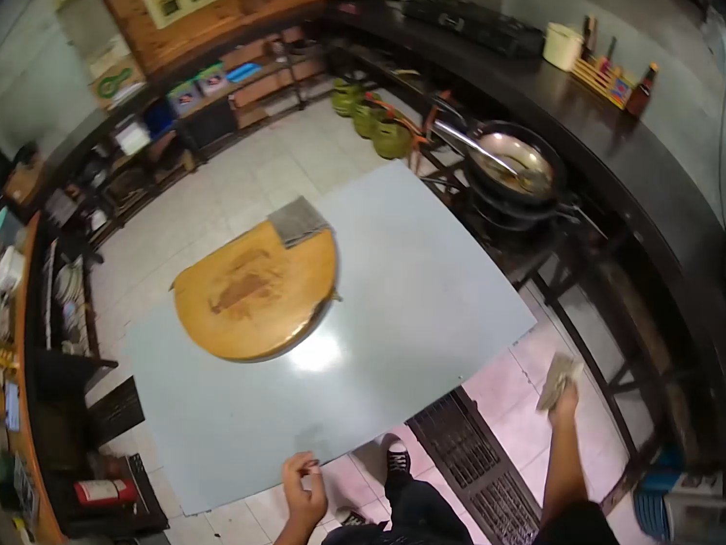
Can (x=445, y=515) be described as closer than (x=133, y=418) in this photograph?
Yes

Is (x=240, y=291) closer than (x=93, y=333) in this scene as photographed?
Yes

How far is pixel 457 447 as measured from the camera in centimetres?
112.6

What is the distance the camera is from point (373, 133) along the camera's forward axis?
1.629 m

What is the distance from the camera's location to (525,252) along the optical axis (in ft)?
2.859

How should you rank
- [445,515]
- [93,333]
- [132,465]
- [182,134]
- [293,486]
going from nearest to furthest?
1. [293,486]
2. [445,515]
3. [132,465]
4. [93,333]
5. [182,134]

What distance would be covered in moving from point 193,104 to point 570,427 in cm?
234.6

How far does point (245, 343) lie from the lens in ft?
1.996

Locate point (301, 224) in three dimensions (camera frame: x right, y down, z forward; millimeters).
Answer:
(-147, -117, 703)

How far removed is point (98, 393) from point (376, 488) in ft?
5.485

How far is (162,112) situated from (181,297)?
1670 millimetres

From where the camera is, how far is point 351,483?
3.431 feet

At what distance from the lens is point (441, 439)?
1155 mm

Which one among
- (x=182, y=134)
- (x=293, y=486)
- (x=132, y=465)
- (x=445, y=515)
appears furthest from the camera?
(x=182, y=134)

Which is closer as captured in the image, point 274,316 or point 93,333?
point 274,316

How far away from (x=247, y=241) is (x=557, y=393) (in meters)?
0.787

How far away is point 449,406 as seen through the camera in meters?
1.185

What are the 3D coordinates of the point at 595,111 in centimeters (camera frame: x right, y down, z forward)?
(91.7, -64.6, 77.5)

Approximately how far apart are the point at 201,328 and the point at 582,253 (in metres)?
1.389

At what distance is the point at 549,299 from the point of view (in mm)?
1260

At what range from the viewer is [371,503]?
981 millimetres

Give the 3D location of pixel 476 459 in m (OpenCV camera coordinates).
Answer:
(0.515, 0.825, 1.065)

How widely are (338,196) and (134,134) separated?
1724 mm
